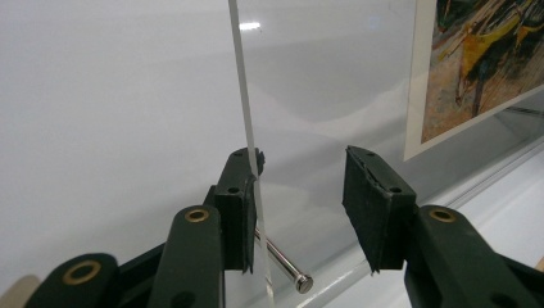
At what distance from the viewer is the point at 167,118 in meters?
0.201

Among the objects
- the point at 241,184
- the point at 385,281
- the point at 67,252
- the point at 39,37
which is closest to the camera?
the point at 241,184

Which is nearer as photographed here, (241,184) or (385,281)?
(241,184)

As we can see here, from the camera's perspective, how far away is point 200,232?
67 mm

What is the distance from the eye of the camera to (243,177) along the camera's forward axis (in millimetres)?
88

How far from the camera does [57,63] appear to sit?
0.215m

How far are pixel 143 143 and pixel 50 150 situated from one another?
0.052 metres

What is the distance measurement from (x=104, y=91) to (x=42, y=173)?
0.251ft

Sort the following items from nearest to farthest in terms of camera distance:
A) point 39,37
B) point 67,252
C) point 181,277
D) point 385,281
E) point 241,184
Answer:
point 181,277 → point 241,184 → point 67,252 → point 385,281 → point 39,37

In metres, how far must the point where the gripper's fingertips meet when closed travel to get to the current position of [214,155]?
0.089

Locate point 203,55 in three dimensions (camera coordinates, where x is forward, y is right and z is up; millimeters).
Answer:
(260, -64, 92)

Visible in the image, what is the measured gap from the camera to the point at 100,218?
0.147 meters

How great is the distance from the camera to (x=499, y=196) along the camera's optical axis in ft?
0.717

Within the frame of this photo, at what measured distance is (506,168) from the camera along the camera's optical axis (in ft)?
0.800

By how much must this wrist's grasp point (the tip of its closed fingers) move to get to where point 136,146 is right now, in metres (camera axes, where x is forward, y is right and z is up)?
(0.067, -0.098, 0.012)

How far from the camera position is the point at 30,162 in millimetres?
159

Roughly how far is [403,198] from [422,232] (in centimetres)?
1.0

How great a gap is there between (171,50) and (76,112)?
0.102m

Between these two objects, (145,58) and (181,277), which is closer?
(181,277)

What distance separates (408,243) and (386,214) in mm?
10

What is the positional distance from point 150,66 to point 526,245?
1.035ft

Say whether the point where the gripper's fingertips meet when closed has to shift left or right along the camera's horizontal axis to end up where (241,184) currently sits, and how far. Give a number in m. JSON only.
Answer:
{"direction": "left", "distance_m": 0.019}

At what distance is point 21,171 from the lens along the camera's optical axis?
0.155 m

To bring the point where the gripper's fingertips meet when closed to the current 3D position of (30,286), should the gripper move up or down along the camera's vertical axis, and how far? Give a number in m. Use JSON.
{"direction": "down", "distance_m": 0.051}

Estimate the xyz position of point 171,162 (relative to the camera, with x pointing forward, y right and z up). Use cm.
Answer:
(17.8, -6.5, -0.5)

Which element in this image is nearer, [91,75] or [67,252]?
[67,252]

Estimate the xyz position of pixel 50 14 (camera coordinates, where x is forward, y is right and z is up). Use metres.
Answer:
(0.254, -0.204, 0.128)
